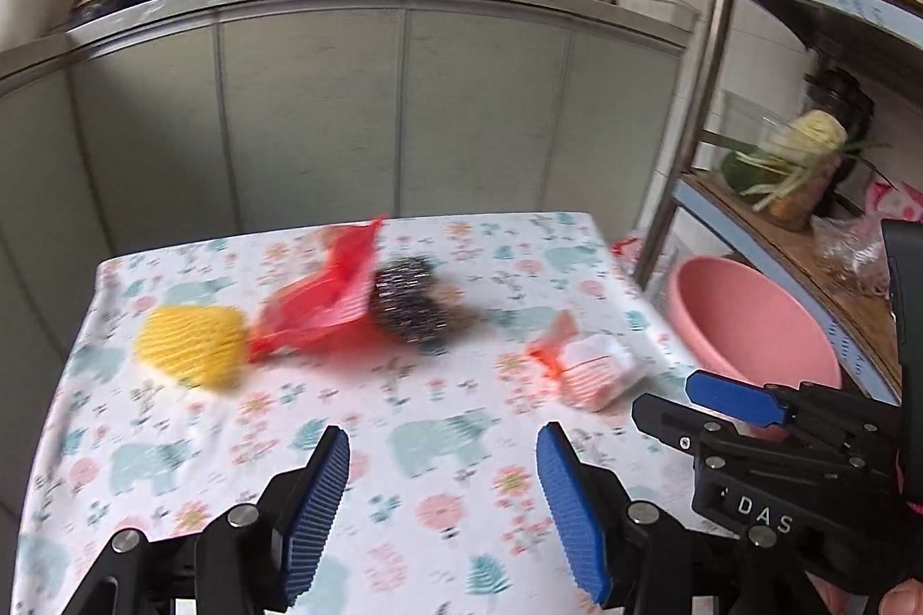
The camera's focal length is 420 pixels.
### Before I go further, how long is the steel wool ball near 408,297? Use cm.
6.0

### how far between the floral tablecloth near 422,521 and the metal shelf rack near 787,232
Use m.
0.623

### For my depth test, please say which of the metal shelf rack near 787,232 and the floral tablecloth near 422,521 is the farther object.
metal shelf rack

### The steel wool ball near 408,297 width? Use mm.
38

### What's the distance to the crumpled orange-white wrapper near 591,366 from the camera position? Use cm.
24.8

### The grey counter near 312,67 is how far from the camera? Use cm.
73.7

